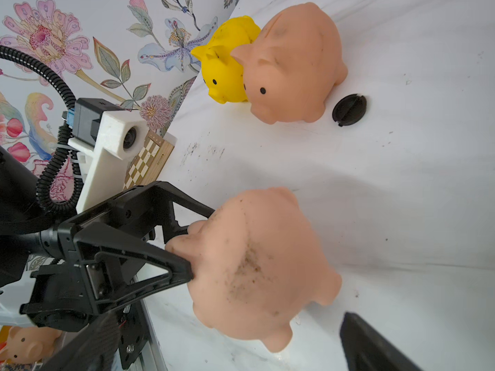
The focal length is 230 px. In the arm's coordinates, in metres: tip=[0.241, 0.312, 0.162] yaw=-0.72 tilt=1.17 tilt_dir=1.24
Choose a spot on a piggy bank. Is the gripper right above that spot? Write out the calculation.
Piggy bank: at (293, 65)
Spot straight below the gripper: (348, 341)
Error right in the image ≈ 0.032 m (measured in the arm's xy plane; from this camera angle, the point appears left of the landing spot)
Error up in the image ≈ 0.213 m
Image right, in the arm's axes = (cos(yaw), sin(yaw)) = (cos(-0.72), sin(-0.72)) = (0.752, -0.659)
Image up, in the arm's axes = (-sin(yaw), cos(yaw)) = (0.659, 0.752)
Move = error right * image right + error up * image up = 0.032 * (0.752, -0.659) + 0.213 * (0.659, 0.752) = (0.164, 0.139) m
New position = tip + move = (0.241, 0.312) + (0.164, 0.139) = (0.405, 0.451) m
Distance to move = sqrt(0.164^2 + 0.139^2) = 0.215 m
Lined up (within 0.02 m)? 0.215 >= 0.02, so no
